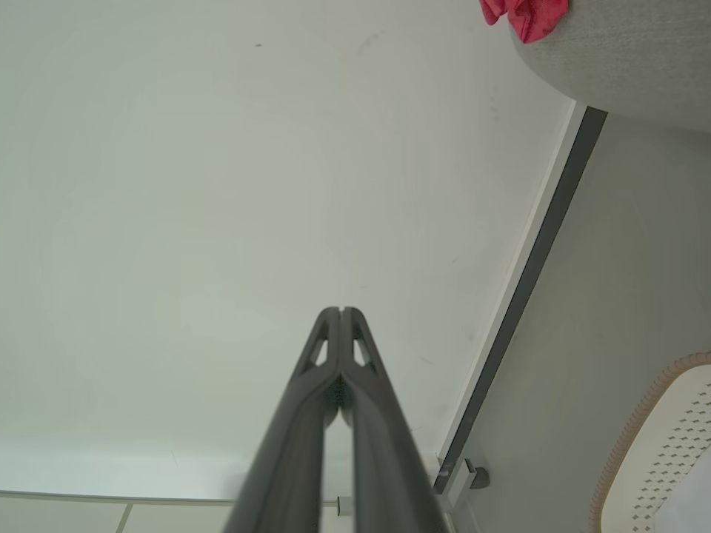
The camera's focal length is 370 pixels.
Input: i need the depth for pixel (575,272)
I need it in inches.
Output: 27.1 in or so.
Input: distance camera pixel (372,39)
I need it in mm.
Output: That's 569 mm.
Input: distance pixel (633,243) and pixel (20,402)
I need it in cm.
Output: Roughly 135.9 cm.
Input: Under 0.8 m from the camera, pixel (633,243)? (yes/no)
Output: yes
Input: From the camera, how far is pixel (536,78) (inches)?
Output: Close to 24.2 in.
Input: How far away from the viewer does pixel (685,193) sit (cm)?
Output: Close to 49.7 cm.
